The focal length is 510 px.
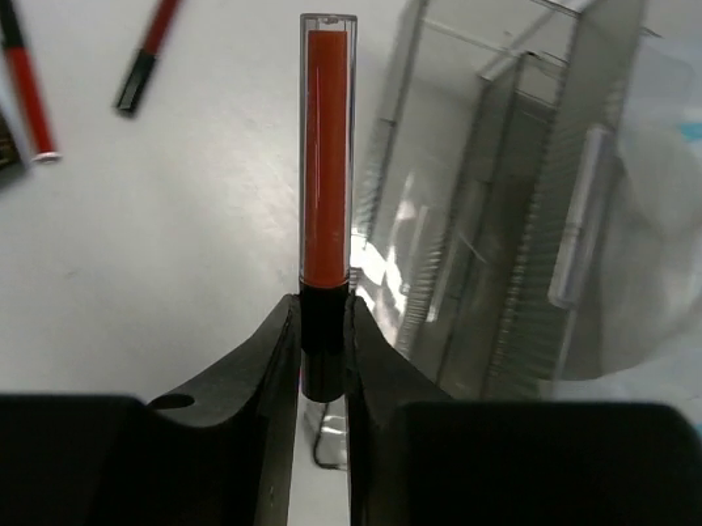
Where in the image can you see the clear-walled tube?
(326, 152)

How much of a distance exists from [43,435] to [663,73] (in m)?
0.247

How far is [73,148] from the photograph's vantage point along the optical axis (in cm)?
30.0

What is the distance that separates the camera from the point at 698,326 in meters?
0.192

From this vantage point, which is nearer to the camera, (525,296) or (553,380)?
(553,380)

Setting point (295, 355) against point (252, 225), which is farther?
point (252, 225)

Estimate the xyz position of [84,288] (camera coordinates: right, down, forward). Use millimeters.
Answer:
(-156, 15, 298)

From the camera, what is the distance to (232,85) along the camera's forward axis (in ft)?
1.051

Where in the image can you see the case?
(516, 258)

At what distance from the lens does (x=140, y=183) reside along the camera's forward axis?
0.307 metres

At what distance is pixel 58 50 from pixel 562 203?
11.65 inches

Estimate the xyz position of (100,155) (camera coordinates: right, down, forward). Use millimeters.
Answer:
(-150, -65, 303)

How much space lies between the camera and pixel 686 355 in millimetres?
184

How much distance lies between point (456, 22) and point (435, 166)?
3.60 inches

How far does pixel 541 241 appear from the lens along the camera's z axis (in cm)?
21.6

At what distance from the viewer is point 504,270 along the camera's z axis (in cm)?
34.6

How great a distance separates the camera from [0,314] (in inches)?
11.36

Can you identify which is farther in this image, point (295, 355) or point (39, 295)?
point (39, 295)

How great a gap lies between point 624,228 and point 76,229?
29.0 centimetres
